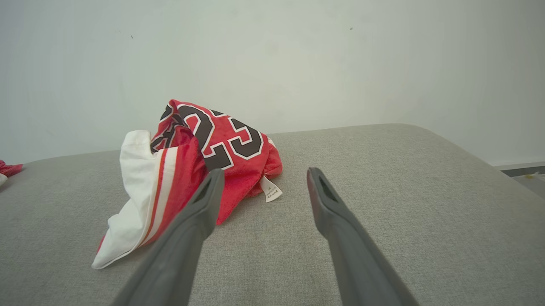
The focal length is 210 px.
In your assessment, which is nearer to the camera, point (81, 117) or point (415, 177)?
point (415, 177)

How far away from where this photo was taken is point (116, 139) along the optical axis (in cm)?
68.5

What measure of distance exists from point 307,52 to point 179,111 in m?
0.469

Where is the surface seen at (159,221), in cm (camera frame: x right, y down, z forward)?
(-11.6, 5.4, 21.1)

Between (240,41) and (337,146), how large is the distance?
1.307 ft

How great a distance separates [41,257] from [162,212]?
0.166 metres

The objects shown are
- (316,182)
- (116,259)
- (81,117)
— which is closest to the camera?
(316,182)

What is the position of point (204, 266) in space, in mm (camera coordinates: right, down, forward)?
(-69, 97, 207)

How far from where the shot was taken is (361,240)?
7.0 centimetres

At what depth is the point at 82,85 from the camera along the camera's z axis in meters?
0.603

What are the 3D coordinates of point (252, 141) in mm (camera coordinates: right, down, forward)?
(-25, -33, 249)

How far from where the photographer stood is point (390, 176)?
29.4 cm

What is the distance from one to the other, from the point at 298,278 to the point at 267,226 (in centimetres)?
6.6

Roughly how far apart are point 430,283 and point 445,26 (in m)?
0.671

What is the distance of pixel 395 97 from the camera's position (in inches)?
24.39

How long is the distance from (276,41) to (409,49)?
362 mm

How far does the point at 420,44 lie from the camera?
0.551 m

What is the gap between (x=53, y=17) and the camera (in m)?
0.517

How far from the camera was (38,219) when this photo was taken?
0.279 metres

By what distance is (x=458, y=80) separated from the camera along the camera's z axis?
1.947ft

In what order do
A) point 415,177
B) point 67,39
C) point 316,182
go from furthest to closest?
1. point 67,39
2. point 415,177
3. point 316,182

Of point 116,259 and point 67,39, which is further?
point 67,39

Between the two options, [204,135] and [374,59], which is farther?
[374,59]
